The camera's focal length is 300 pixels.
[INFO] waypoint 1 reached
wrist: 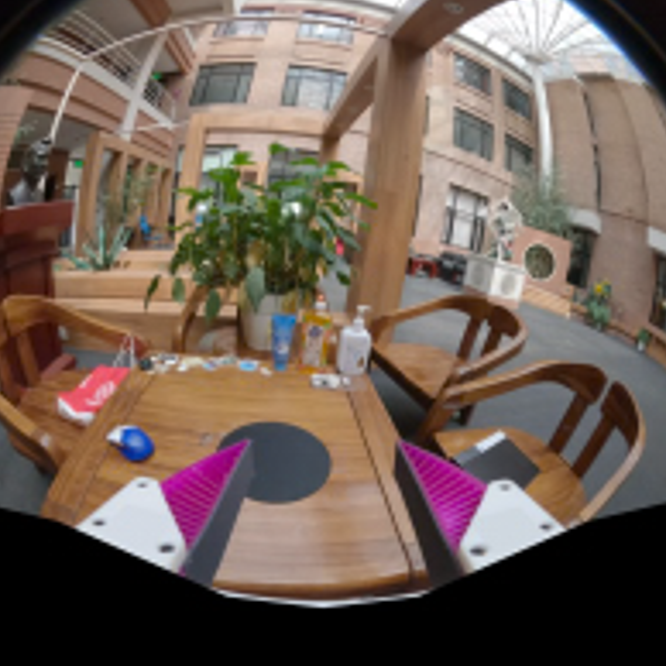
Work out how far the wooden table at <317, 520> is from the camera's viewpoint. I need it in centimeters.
39.7cm
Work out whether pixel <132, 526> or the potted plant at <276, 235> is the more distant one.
The potted plant at <276, 235>
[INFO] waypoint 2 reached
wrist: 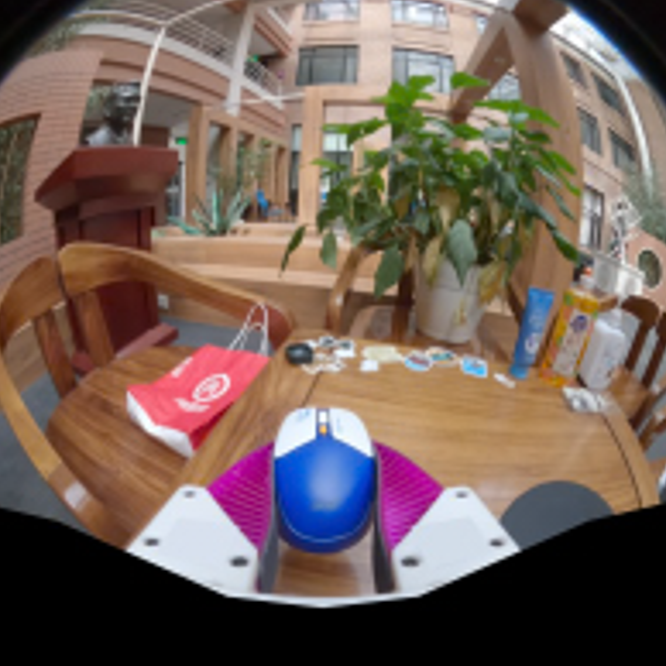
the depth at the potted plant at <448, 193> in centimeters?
74.1cm
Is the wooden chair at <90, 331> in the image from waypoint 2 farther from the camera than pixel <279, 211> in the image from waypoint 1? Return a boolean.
False
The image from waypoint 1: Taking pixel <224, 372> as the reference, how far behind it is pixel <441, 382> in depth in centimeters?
47.6cm
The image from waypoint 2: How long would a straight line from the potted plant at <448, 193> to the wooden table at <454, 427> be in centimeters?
66.8cm
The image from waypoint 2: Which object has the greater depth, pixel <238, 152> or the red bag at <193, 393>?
Pixel <238, 152>
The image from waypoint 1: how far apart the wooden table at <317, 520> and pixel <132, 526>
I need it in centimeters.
40.5cm
